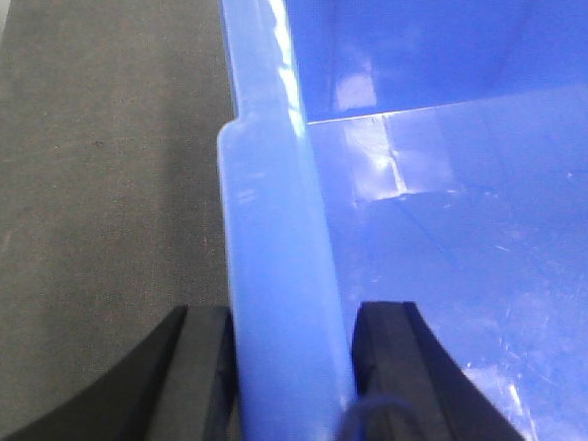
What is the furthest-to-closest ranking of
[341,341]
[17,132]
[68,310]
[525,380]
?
1. [17,132]
2. [68,310]
3. [525,380]
4. [341,341]

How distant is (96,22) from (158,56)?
0.332 ft

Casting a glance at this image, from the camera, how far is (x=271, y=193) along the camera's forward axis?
4.25 inches

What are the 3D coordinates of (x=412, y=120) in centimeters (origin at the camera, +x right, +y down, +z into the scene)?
(7.6, -6.5, 32.5)

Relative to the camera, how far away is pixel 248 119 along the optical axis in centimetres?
11.2

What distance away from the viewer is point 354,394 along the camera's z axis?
0.089 metres

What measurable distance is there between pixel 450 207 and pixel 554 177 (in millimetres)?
71

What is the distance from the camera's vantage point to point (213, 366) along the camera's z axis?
0.087 metres

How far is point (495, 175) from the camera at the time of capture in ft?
0.987

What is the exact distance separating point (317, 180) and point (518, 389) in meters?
0.223

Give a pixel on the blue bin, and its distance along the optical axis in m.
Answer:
(277, 263), 0.101 m

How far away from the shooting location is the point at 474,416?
7.3 centimetres

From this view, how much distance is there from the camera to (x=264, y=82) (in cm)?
11.1

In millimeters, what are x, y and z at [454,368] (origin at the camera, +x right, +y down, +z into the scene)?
(26, 24, 85)

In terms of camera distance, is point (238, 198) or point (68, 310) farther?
point (68, 310)

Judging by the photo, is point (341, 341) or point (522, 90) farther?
point (522, 90)

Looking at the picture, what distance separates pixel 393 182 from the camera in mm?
300

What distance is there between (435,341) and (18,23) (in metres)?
0.678
